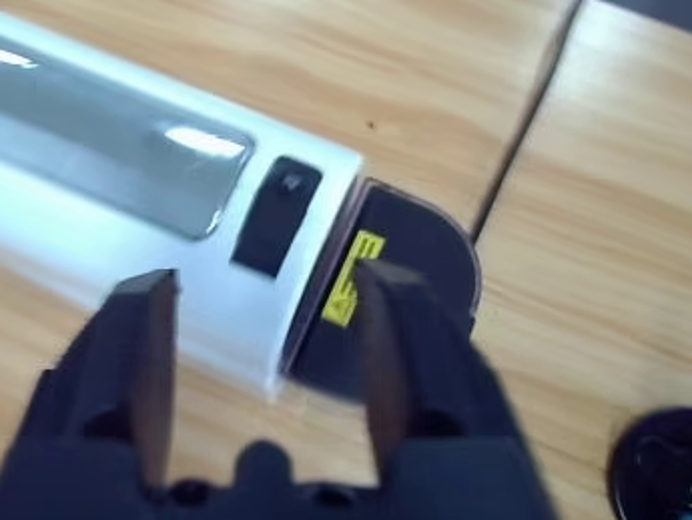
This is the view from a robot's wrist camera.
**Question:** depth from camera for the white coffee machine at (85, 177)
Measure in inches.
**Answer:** 9

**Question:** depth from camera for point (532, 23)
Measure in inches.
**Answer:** 21

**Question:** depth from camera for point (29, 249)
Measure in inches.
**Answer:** 10

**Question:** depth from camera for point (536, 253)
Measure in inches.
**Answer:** 19

